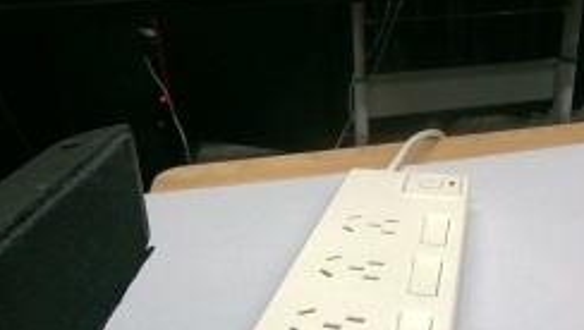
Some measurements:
**hey which is further back, the spot at pixel column 65, row 10 or the spot at pixel column 357, row 285
a. the spot at pixel column 65, row 10 b. the spot at pixel column 357, row 285**
a

**Please identify which of the spot at pixel column 398, row 125 and the spot at pixel column 374, row 269 is nearest the camera.
a. the spot at pixel column 398, row 125 b. the spot at pixel column 374, row 269**
b

**So how far away from us is the spot at pixel column 96, row 94 in this picture?
a. 93 in b. 59 in**
b

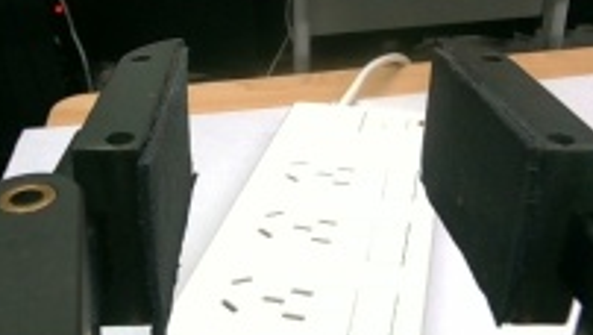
**hey which is further back, the spot at pixel column 388, row 24 or the spot at pixel column 318, row 160
a. the spot at pixel column 318, row 160 b. the spot at pixel column 388, row 24**
b

**Please identify which of the spot at pixel column 218, row 54 and the spot at pixel column 371, row 327 is nearest the camera.
a. the spot at pixel column 371, row 327 b. the spot at pixel column 218, row 54**
a

**So how far away from us is the spot at pixel column 333, row 239 in this picture?
a. 6 in b. 10 in**
b

